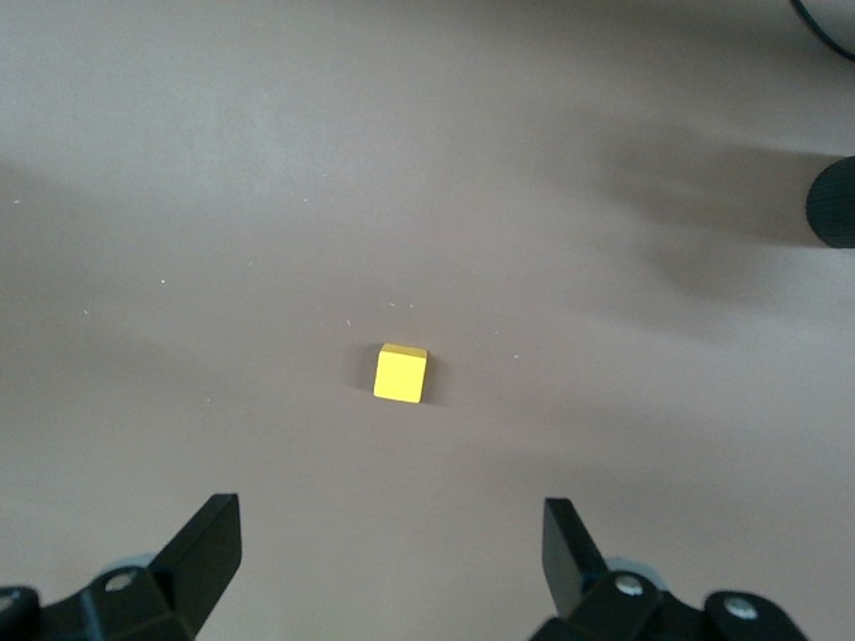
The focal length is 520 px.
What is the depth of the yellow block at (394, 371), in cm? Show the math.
True size ≈ 5.2 cm
Endpoints: (376, 369), (424, 376)
Apparent size = √((424 − 376)² + (376 − 369)²) = 49 px
Depth = focal length × true size / apparent size = 520 × 5.2 / 49 = 55.2 cm
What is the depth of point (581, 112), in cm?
54.9
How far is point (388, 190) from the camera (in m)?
0.571
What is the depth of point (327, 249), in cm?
58.3
